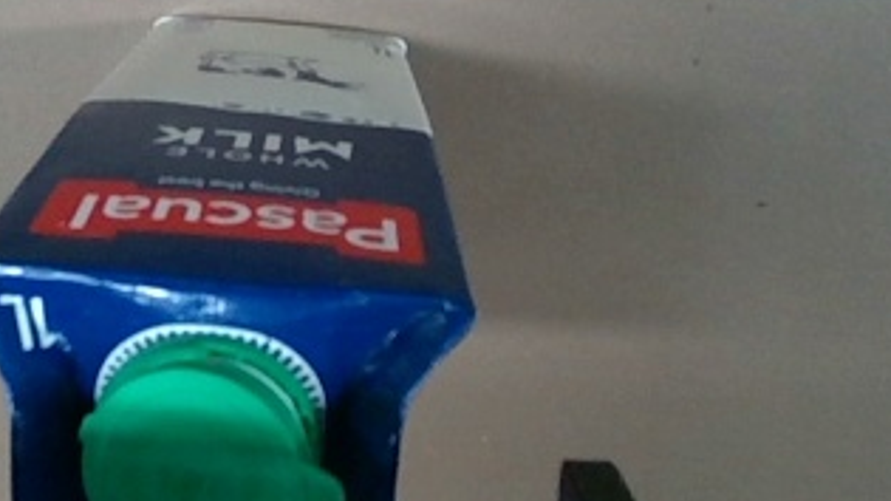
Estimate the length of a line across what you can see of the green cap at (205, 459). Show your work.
Actual span ≈ 3.2 cm
Opposite edges: (83, 443), (332, 477)
Span in the image = sqrt((332 - 83)^2 + (477 - 443)^2) = 251 px
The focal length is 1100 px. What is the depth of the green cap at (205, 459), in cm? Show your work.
Distance = focal length * actual span / span in the image = 1100 * 3.2 / 251 = 14.0 cm
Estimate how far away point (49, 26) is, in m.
0.33
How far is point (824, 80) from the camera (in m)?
0.33
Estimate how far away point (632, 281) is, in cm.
35.0
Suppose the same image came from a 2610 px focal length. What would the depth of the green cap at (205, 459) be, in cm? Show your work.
Distance = focal length * actual span / span in the image = 2610 * 3.2 / 251 = 33.3 cm
